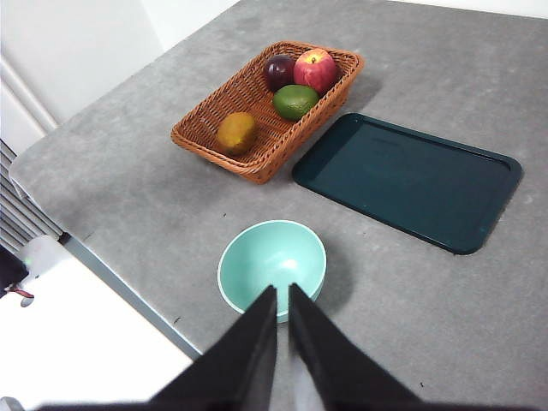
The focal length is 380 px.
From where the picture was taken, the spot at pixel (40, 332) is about 19.0 in away.
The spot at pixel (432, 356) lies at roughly 14.7 in from the camera.
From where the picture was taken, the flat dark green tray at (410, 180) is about 20.1 in away.
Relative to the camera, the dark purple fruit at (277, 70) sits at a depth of 24.8 in.
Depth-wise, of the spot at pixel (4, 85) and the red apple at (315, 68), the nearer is the red apple at (315, 68).
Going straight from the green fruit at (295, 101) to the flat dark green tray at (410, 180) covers 8.2 in.
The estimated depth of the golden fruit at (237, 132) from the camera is 22.5 in.
